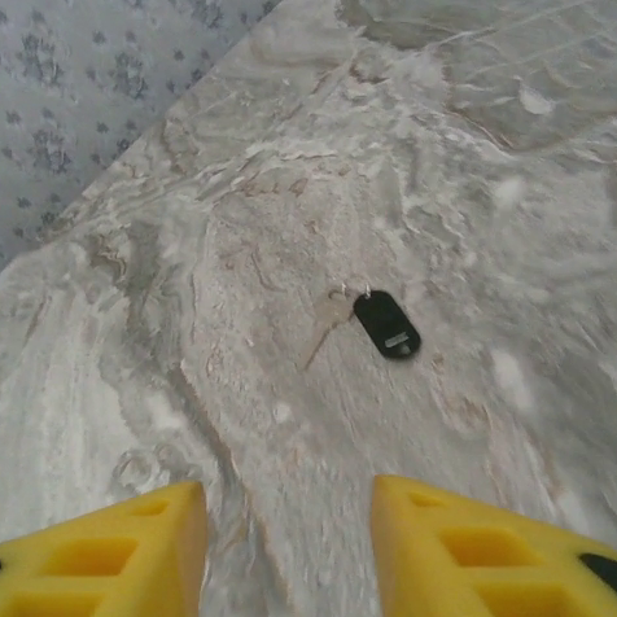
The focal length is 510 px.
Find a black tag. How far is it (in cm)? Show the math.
Pixel: (386, 323)
Opposite edges: (371, 336), (403, 314)
Size in pixels = sqrt((403 - 371)^2 + (336 - 314)^2) = 39 px
True size ≈ 2.0 cm
Distance from the camera = focal length * true size / size in pixels = 510 * 2.0 / 39 = 26.2 cm
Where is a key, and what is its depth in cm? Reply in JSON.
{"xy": [335, 307], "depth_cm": 28.8}
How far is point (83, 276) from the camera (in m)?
0.428
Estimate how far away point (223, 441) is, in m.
0.277
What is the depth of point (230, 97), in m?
0.471
